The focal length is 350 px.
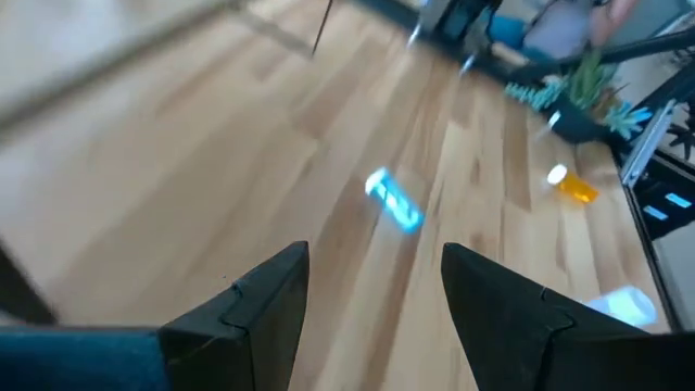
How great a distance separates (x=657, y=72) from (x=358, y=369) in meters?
0.669

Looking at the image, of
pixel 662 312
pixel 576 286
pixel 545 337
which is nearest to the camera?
pixel 545 337

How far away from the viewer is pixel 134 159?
283 mm

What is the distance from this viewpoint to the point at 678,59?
0.552m

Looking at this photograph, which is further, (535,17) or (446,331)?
(535,17)

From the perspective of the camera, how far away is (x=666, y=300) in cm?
42.9

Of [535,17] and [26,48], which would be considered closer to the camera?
[26,48]

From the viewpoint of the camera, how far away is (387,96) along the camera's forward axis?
0.476 meters

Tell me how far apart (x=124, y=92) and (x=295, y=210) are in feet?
0.628

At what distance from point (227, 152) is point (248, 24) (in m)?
0.231

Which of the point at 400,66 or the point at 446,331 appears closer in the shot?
the point at 446,331

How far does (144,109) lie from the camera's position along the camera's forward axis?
316 millimetres

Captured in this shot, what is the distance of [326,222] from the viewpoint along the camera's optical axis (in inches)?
12.41

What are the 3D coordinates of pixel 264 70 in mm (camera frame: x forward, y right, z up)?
(414, -101, 152)

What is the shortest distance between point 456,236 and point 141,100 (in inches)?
13.04

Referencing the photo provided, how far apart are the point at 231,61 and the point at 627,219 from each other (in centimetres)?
58.6

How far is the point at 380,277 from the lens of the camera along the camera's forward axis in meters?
0.301

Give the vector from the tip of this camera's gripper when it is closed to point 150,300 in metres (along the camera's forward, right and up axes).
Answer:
(0.117, -0.140, -0.047)

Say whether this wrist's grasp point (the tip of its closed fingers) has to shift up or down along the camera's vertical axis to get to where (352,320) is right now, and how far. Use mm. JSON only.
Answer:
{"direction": "down", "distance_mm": 74}

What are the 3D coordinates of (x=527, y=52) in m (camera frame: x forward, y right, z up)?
(0.612, 0.311, 0.256)

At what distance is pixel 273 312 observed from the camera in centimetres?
6.8

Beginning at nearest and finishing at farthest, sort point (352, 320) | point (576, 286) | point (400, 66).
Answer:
point (352, 320), point (576, 286), point (400, 66)

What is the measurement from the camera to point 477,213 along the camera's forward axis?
39.8 centimetres

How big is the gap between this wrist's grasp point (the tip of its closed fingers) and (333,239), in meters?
0.199

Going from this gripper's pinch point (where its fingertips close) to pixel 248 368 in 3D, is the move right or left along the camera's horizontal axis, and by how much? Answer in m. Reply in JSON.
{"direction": "left", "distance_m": 0.026}

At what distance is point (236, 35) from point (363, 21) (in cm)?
24.5

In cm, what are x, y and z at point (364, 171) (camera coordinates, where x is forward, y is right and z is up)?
(37.2, 1.5, 2.9)
